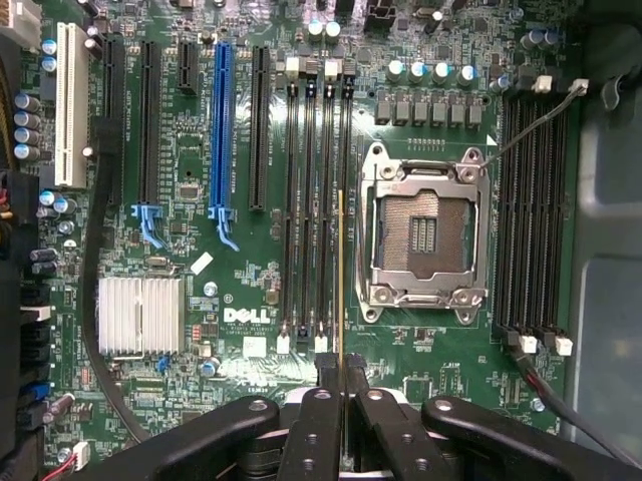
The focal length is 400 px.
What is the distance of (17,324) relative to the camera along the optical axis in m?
0.199

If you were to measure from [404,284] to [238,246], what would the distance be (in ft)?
0.319

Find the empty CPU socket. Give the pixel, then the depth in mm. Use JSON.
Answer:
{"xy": [425, 237], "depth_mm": 228}

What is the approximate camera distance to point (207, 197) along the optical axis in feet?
0.739

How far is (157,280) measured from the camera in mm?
220

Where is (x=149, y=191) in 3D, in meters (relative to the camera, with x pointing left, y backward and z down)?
(0.095, -0.220, -0.030)

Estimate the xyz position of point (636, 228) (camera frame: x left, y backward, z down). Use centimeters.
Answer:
(-15.6, -19.3, -0.8)

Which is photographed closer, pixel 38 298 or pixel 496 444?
pixel 496 444

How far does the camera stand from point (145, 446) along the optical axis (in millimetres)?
82

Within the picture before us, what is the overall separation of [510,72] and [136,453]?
0.254 m

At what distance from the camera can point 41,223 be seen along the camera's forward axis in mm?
222

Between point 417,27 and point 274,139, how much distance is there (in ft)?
0.345

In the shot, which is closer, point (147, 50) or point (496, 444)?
point (496, 444)

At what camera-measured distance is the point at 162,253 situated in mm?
225

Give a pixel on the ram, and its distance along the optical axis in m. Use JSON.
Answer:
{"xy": [327, 230], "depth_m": 0.224}

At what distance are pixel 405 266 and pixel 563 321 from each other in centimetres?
10.2

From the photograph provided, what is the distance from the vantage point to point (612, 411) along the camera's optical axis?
8.02 inches

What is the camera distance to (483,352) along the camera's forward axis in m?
0.233

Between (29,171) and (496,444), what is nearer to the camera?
(496,444)
